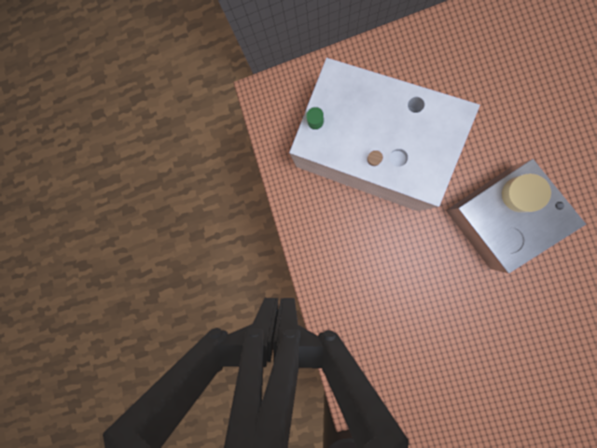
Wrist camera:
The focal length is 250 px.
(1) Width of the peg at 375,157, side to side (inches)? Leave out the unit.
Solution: 0.7
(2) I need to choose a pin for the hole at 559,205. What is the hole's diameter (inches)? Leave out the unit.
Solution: 0.4
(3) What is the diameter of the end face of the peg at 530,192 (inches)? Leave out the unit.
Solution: 1.9
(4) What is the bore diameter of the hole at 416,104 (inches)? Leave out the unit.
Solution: 0.8
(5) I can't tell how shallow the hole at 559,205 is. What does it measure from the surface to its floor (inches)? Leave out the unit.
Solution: 0.4
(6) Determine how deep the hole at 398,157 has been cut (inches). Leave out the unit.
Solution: 0.4
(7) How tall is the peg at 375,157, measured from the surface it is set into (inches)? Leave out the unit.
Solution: 0.3
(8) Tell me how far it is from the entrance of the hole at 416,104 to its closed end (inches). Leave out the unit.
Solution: 1.1
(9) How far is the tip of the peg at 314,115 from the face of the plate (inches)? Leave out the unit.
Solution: 0.7
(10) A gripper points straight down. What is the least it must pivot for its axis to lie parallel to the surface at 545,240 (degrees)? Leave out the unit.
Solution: 90
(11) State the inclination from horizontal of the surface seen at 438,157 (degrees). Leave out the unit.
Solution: 0
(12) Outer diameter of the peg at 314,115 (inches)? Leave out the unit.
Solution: 0.9
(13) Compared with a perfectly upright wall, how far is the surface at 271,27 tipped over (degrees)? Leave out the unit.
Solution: 0
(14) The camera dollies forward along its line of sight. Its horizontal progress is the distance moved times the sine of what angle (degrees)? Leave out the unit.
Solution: 7
